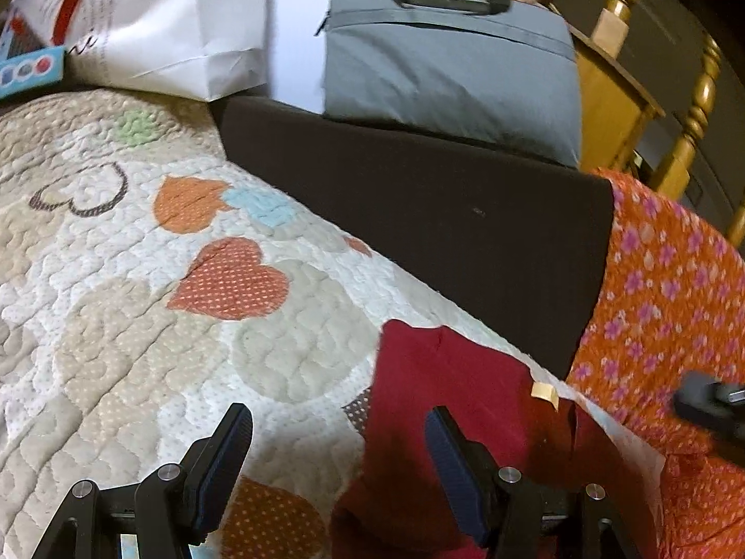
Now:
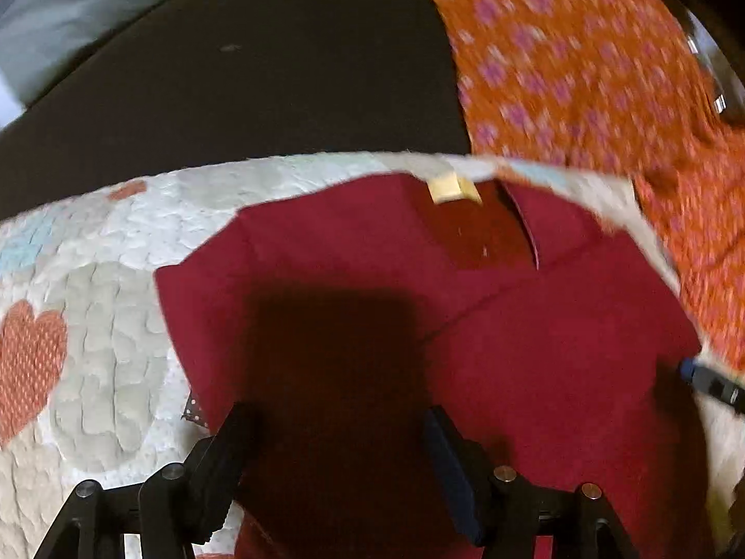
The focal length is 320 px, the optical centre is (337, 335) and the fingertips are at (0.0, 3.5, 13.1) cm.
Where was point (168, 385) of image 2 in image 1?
[345, 384]
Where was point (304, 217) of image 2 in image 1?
[466, 353]
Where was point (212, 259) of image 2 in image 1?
[415, 343]
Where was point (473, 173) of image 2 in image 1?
[561, 392]
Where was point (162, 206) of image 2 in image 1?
[382, 279]
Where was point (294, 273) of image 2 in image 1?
[447, 380]
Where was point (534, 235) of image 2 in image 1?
[577, 443]
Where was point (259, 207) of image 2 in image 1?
[453, 334]
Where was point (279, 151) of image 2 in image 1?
[457, 301]
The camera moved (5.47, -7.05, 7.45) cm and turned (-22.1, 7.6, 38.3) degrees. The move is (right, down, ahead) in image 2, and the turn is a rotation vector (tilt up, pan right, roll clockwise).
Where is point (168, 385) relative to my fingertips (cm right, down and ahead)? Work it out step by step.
Match in image 1: (345, 384)
Lens distortion: too large to triangulate
Depth by eye ≈ 14.2 cm
Right of the camera ≈ -8.4 cm
Down from the camera ≈ 2.5 cm
Offset = (right, down, depth) - fingertips = (-8.4, 2.5, 14.2) - (0.0, 3.5, 13.1) = (-8.4, -1.0, 1.1) cm
Would the fingertips close on that exact spot? no
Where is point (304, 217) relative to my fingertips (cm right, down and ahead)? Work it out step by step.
Match in image 1: (466, 353)
Lens distortion: too large to triangulate
Depth by eye ≈ 16.4 cm
Right of the camera ≈ -1.8 cm
Down from the camera ≈ -6.4 cm
Offset = (right, down, depth) - fingertips = (-1.8, -6.4, 16.4) - (0.0, 3.5, 13.1) = (-1.8, -9.9, 3.3) cm
Would the fingertips close on that exact spot? no
